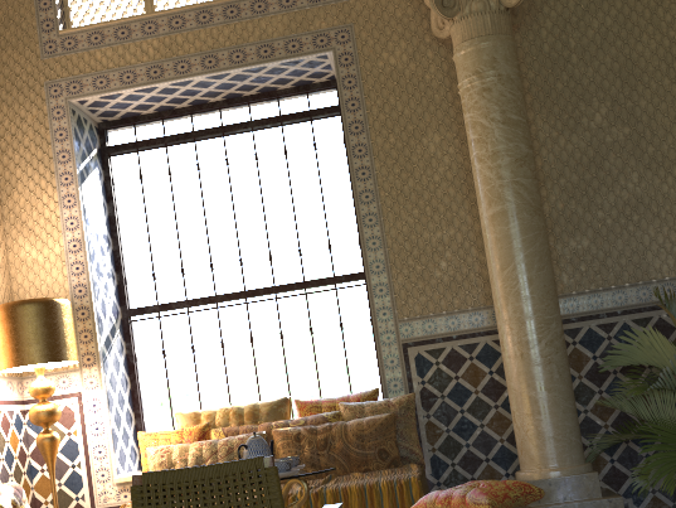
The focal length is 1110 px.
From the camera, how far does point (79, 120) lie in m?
11.9

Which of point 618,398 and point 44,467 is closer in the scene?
point 618,398

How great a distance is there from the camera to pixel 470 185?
11069mm

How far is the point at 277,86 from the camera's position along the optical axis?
12277mm

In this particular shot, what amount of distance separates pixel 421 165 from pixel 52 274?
3934 mm

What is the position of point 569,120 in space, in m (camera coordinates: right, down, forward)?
(2.25, -1.29, 11.05)

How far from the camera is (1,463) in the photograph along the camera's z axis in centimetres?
1045

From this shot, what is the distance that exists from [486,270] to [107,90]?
4.32 metres

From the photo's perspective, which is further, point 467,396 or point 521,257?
point 467,396

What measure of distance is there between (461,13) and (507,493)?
4.47m

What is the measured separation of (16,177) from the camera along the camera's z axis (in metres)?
11.6

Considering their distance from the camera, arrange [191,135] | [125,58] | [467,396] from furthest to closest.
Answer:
[191,135], [125,58], [467,396]

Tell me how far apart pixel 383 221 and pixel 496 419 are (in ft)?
7.31

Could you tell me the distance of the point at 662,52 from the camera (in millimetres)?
11041

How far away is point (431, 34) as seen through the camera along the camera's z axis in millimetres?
11309

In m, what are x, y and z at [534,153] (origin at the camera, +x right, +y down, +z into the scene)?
(1.91, -0.98, 11.05)

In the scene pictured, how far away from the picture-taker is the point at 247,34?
11520mm

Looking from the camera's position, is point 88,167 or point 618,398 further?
point 88,167

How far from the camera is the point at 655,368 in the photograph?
9.98m

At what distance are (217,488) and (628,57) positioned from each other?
787cm

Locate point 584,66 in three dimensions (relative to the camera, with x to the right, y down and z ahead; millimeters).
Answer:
(2404, -1825, 11105)

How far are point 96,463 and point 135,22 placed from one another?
15.0 feet

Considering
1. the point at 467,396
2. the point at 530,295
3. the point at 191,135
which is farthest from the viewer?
the point at 191,135
